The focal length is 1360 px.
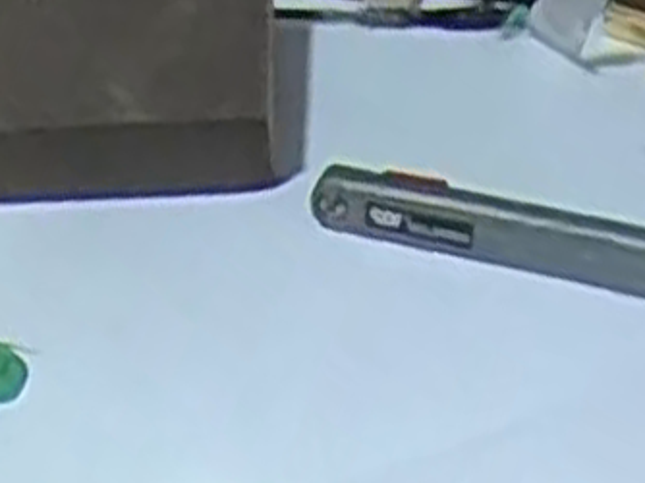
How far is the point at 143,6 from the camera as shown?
1.111 feet

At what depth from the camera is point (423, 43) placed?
0.378 m

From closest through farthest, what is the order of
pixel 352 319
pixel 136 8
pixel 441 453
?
pixel 441 453
pixel 352 319
pixel 136 8

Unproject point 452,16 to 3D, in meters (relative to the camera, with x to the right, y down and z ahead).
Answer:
(0.037, -0.064, 0.387)

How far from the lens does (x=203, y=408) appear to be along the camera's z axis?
11.15 inches

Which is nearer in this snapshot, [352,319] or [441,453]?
[441,453]

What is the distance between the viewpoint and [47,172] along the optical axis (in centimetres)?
32.1

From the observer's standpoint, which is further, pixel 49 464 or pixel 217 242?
pixel 217 242

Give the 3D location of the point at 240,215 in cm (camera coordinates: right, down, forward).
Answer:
(-1.9, -0.6, 32.4)

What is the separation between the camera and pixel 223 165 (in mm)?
321

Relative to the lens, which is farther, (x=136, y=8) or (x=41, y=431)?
(x=136, y=8)

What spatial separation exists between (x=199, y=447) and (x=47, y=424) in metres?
0.032

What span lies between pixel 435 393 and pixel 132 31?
0.119 meters

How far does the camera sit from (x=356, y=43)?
0.382m

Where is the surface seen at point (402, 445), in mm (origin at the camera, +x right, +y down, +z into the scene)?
(16, 41, 273)

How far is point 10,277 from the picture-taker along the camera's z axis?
0.312 m

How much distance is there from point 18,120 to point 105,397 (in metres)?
0.070

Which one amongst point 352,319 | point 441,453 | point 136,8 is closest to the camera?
point 441,453

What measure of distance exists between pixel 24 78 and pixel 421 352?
0.114 metres

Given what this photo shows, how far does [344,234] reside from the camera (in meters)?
0.314

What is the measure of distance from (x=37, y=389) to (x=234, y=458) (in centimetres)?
4.6

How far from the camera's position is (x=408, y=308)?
30.1 cm

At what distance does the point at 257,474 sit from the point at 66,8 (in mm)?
132
